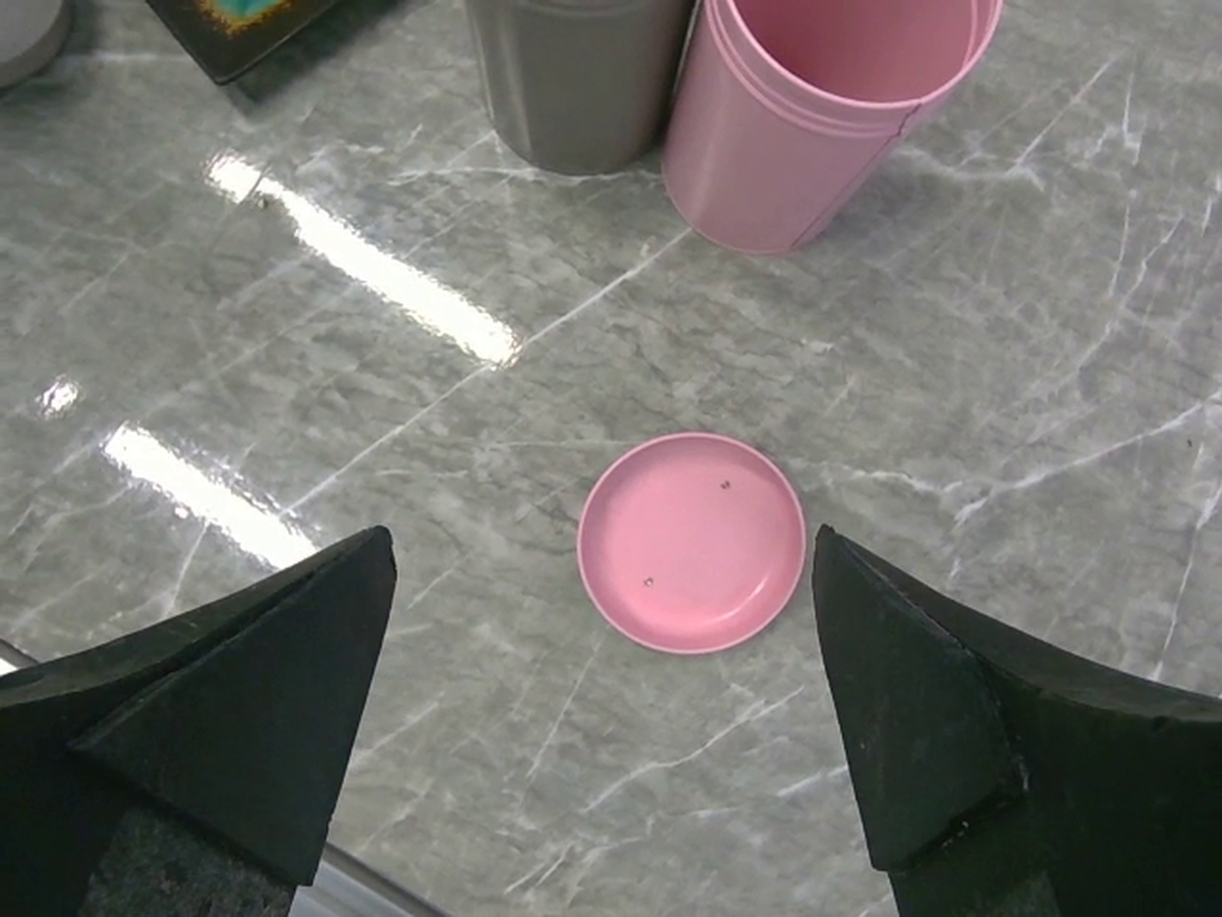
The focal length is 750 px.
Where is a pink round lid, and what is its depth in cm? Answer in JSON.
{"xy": [694, 526], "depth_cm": 38.8}
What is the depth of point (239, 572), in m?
0.381
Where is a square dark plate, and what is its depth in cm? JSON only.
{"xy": [226, 46], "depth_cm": 37.7}
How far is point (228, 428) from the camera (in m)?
0.385
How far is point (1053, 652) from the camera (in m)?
0.087
